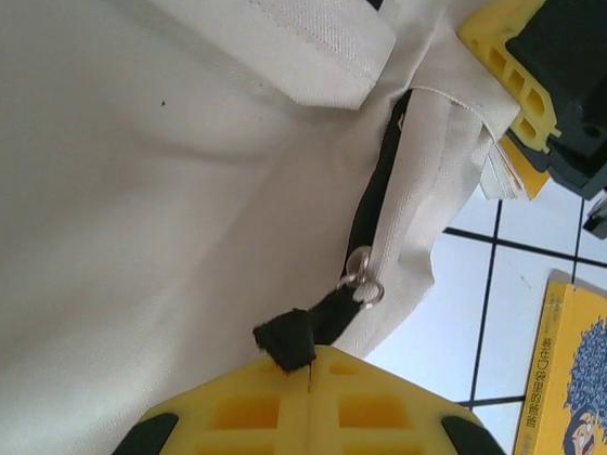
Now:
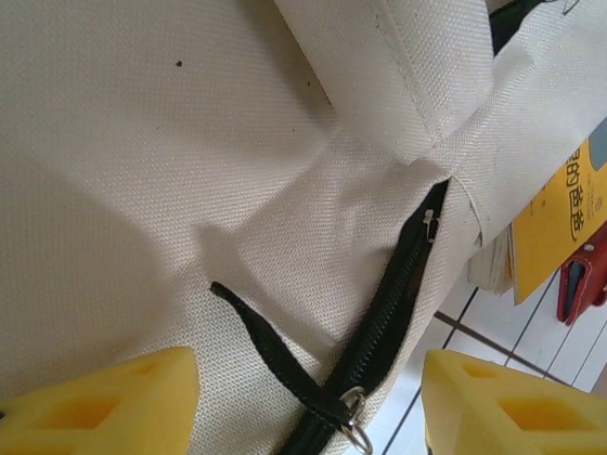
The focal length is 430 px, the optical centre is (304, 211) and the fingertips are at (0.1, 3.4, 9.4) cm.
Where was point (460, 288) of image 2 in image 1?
[481, 207]
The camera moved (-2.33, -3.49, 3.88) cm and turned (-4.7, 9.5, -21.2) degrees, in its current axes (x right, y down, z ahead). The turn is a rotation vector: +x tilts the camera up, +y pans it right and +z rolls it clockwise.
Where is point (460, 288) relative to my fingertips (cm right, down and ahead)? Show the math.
In image 1: (481, 207)
Lens distortion: small
Corrected for the turn = (481, 207) rotated by (4.7, -9.5, 21.2) degrees = (400, 222)
Shift in y = 222 - 288 = -66 px
Pixels from centre = 222 - 211 = 11 px
Depth = (focal length * move down - pixels from centre * move ahead) / shift = (430 * (-3.49) - 11 * 3.88) / (-66) = (-1500.7 - 42.68) / (-66) = -1543.38 / (-66) = 23.4 cm
Right of the camera = (x - centre x) * depth / focal length = (460 - 304) * 23.4 / 430 = 8.5 cm
Down from the camera = (y - centre y) * depth / focal length = (288 - 211) * 23.4 / 430 = 4.2 cm
From the fingertips = (right, down, depth) - fingertips = (8.5, 4.2, 23.4) - (0.1, 3.4, 9.4) = (8.4, 0.8, 14.0) cm
Between the fingers? no
